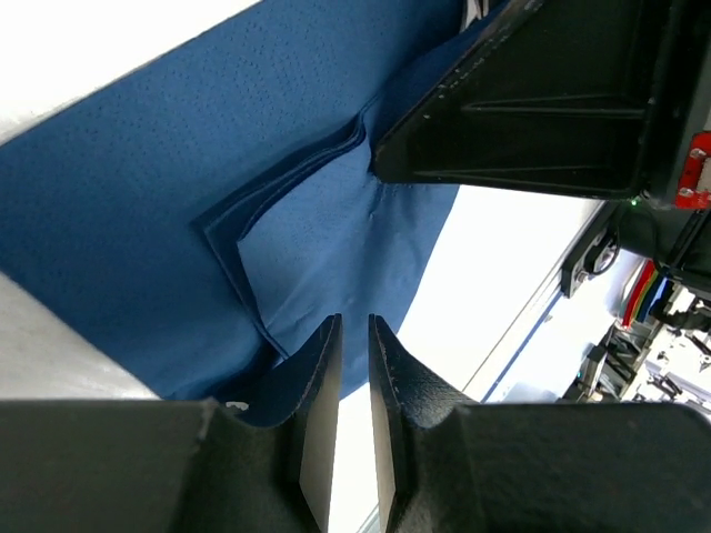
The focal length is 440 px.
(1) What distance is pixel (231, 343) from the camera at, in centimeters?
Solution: 14.6
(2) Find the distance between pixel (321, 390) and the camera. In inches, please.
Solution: 3.4
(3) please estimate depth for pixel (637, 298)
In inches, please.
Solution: 31.1
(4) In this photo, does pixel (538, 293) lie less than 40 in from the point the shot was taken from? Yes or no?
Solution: Yes.
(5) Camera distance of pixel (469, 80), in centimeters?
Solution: 12.7
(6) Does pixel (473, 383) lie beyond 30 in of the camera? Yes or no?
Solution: No.
